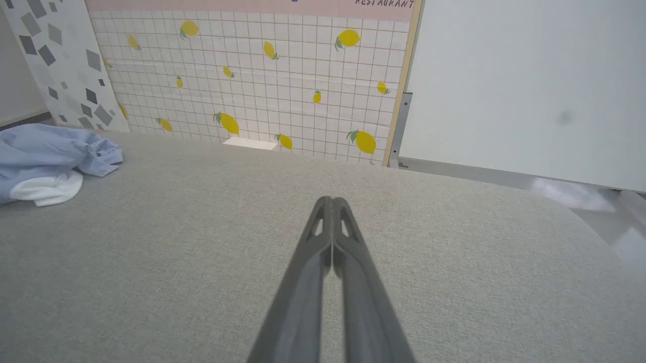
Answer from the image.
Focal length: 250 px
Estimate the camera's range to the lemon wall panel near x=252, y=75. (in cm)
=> roughly 94.2cm
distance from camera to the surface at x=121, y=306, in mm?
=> roughly 233mm
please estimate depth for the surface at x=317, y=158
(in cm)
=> roughly 51.9cm
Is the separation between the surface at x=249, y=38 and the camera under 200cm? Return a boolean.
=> true
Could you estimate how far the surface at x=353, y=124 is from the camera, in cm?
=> roughly 95.8cm
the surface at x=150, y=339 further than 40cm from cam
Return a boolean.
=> false
